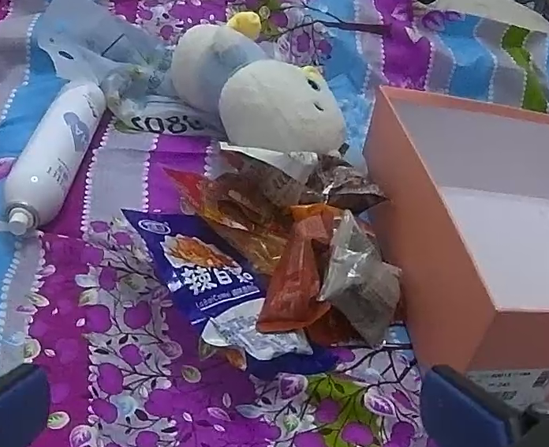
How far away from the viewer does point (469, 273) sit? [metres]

0.393 metres

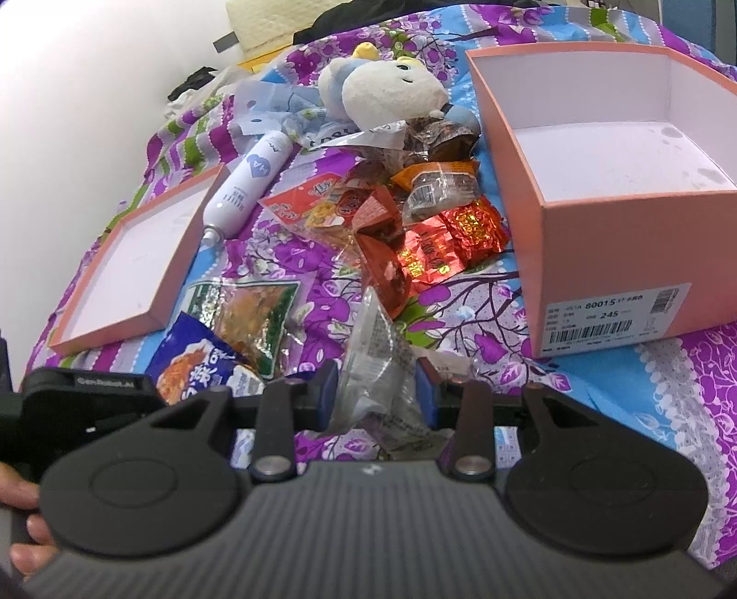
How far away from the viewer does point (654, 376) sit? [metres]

0.151 metres

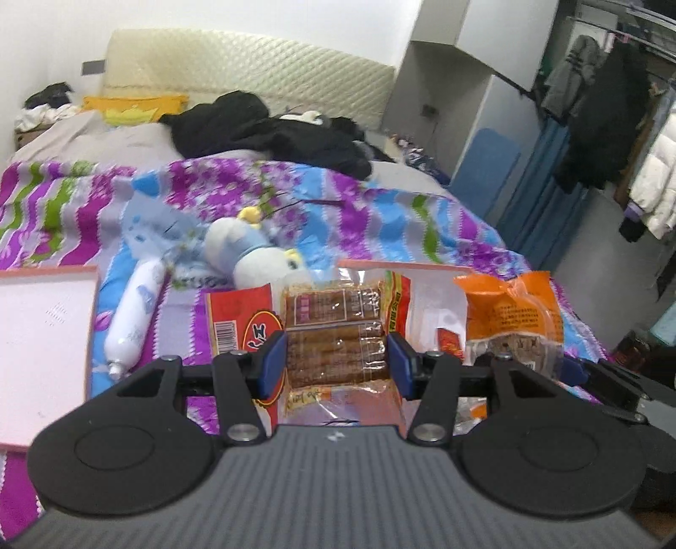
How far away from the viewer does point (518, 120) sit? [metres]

1.779 metres

